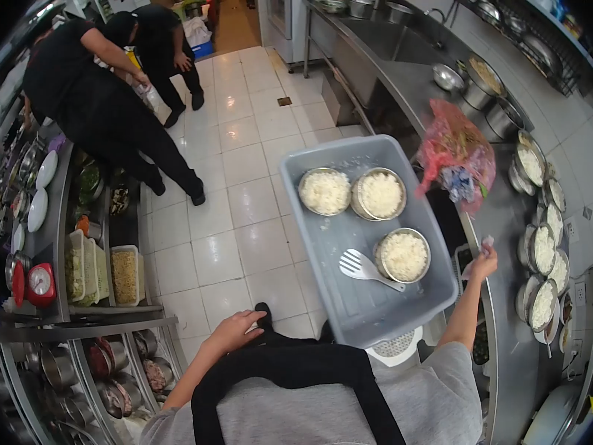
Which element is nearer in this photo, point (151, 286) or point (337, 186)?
point (337, 186)

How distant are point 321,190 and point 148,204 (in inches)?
50.78

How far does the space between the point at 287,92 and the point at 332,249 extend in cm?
153.7

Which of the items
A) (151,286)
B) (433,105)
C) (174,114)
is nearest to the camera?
(433,105)

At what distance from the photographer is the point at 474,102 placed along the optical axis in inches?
27.48

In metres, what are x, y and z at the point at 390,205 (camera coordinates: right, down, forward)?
(0.306, -0.056, 0.698)

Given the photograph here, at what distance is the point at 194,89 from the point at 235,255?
1.460 meters

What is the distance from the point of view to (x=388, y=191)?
0.690 m

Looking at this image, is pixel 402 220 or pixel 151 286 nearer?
pixel 402 220

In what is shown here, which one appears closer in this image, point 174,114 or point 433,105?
point 433,105

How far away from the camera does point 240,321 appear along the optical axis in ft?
1.357

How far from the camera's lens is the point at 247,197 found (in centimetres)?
139.8

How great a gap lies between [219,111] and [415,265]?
174.7cm

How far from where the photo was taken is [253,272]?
128.8 centimetres

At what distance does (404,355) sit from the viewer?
0.773 meters

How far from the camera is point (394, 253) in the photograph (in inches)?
25.21

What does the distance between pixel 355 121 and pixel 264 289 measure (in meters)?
1.296

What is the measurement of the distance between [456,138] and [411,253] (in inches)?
14.91

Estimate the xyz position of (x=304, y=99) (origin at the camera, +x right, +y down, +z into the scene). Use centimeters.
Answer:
(6.4, -101.7, 168.6)

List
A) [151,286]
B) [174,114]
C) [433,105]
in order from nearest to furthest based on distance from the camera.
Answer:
[433,105]
[151,286]
[174,114]

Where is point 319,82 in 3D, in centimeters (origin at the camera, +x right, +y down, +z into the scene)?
(19.2, -121.1, 169.9)

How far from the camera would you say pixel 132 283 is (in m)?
1.031

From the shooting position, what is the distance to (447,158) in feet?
1.658
